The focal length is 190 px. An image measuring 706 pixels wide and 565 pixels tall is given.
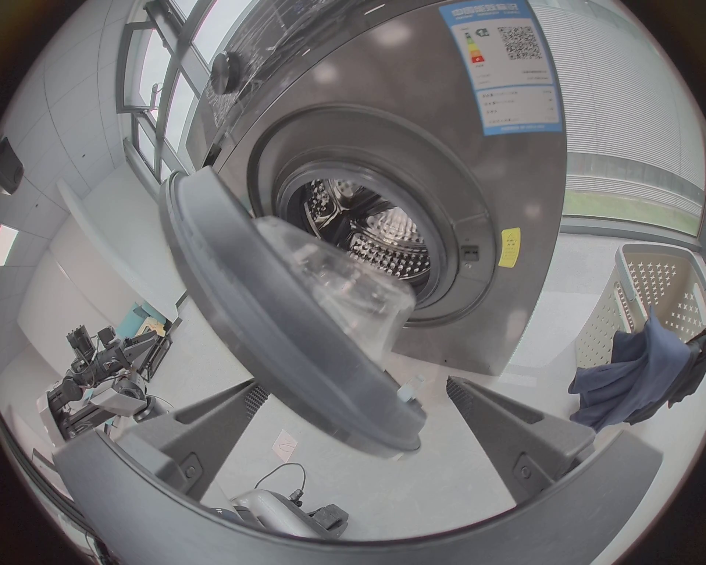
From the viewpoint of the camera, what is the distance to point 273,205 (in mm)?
327

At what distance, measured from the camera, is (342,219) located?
64.5 centimetres

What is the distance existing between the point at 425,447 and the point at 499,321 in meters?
0.411

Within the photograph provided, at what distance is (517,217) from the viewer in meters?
0.143

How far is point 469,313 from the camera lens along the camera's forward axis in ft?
0.956

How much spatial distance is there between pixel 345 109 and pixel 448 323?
1.193ft

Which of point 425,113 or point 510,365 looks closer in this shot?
point 425,113

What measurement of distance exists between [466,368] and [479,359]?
9.3 centimetres

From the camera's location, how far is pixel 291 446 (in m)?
0.545

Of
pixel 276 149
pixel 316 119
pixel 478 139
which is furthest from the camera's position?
pixel 276 149

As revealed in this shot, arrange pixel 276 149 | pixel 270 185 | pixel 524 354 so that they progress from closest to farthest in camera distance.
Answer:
pixel 276 149 < pixel 270 185 < pixel 524 354

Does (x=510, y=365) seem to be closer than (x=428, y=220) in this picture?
No

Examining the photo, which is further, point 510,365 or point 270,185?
point 510,365

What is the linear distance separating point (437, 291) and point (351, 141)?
24.4 cm

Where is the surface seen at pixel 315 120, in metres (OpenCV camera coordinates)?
(-0.040, -0.170, 0.163)

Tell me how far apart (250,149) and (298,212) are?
153 mm

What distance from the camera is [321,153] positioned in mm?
198

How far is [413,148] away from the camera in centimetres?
15.0

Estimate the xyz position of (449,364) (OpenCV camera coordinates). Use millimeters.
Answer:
(287, 245, 507)

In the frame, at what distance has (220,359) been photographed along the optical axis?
968mm

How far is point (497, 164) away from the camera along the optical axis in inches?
4.73

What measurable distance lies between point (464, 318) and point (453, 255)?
145 mm

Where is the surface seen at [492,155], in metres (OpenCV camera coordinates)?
(0.114, -0.104, 0.117)
